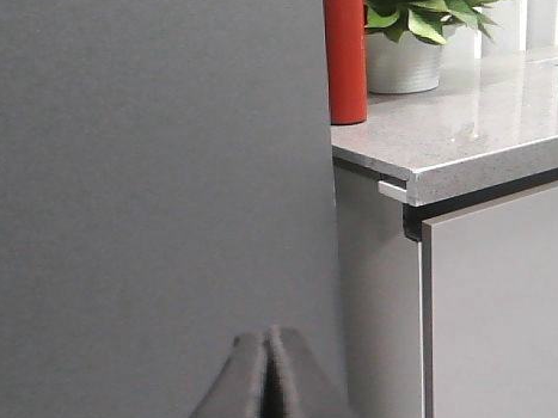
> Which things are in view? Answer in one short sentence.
A red cylinder and a leafy potted plant stand on a speckled counter, with a large grey panel and a blurry dark gripper in front.
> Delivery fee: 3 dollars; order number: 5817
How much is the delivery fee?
3 dollars
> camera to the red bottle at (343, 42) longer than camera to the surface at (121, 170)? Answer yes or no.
Yes
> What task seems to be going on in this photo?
Moving an empty gripper near furniture
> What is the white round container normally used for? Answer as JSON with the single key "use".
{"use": "holding a plant"}
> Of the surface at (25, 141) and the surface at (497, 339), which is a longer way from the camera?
I think the surface at (497, 339).
